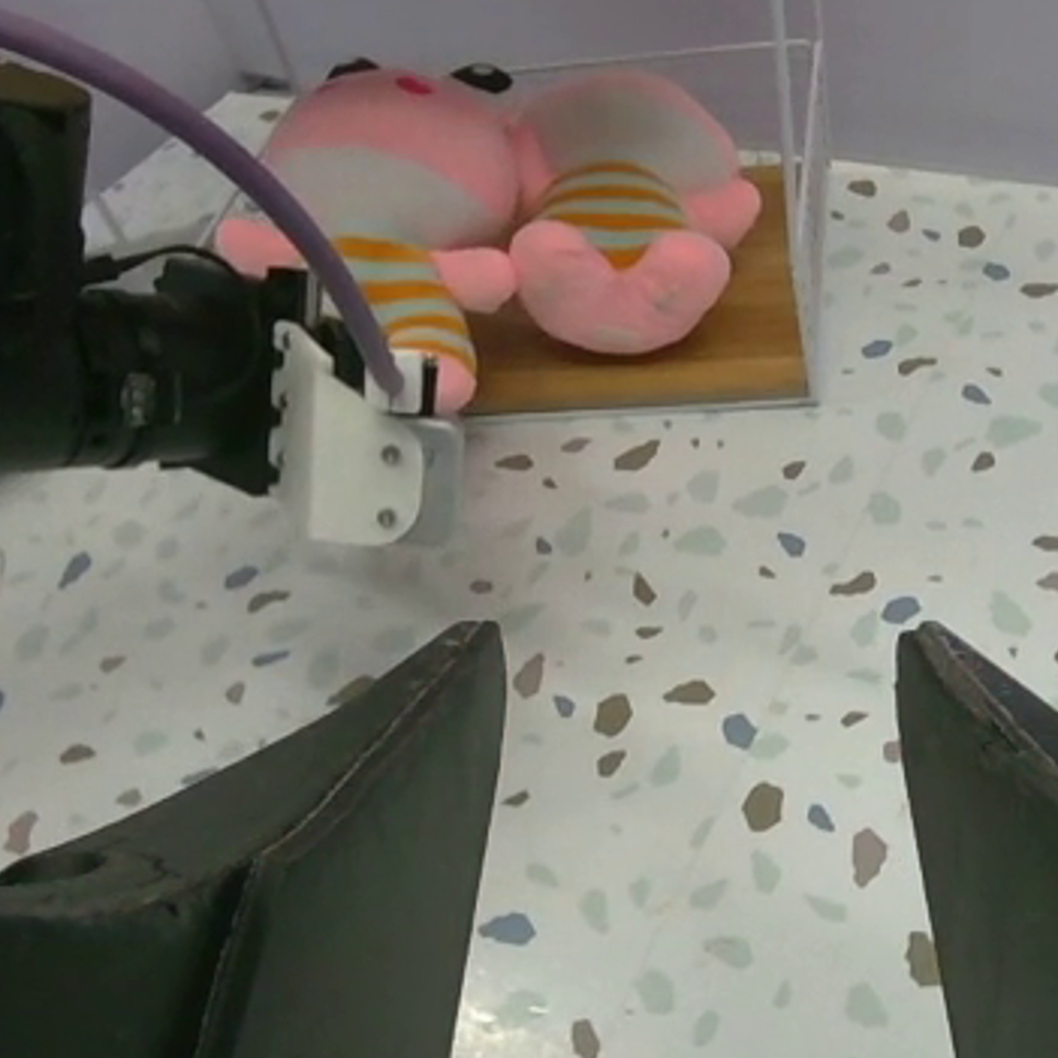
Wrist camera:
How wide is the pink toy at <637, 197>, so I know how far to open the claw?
11.1 centimetres

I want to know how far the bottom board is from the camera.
56.2 centimetres

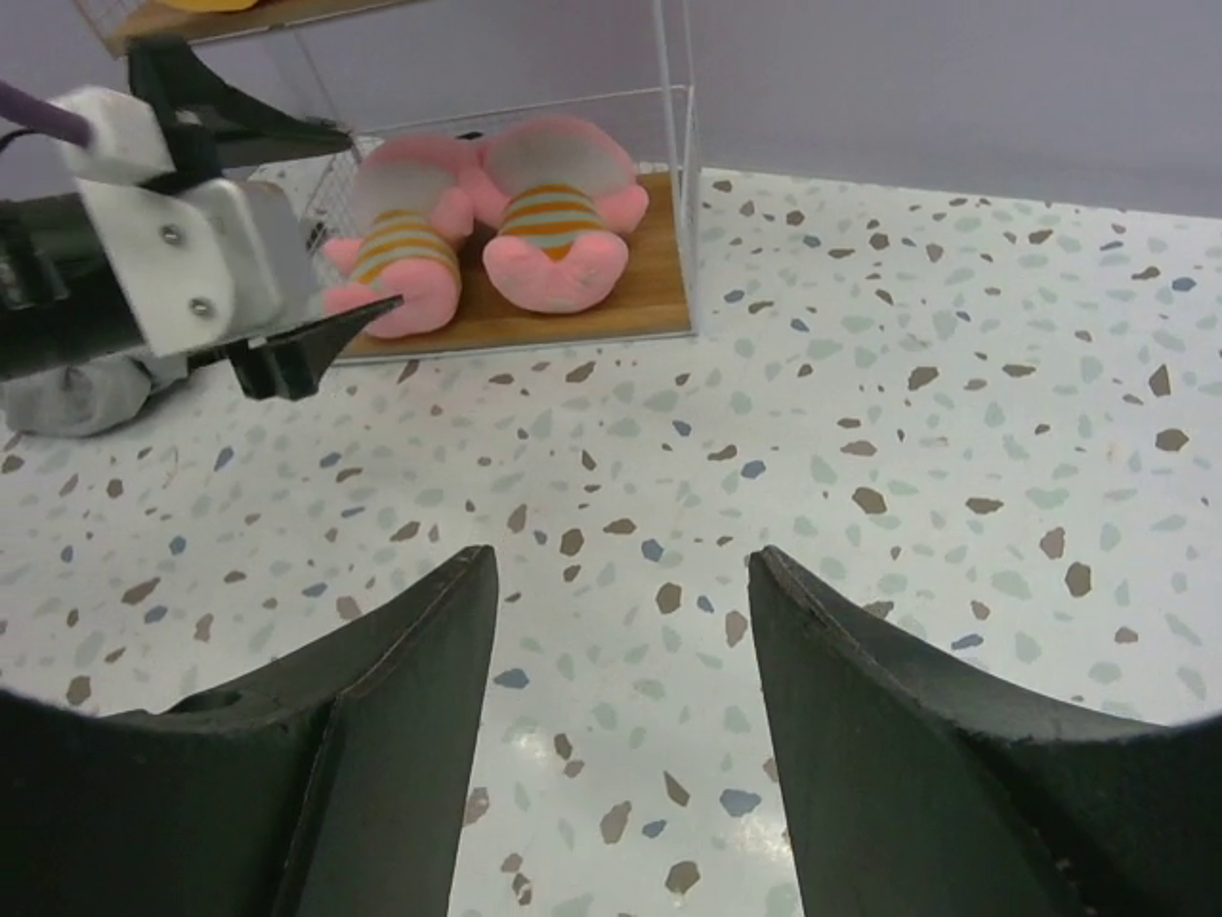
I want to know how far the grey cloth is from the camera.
55.5 centimetres

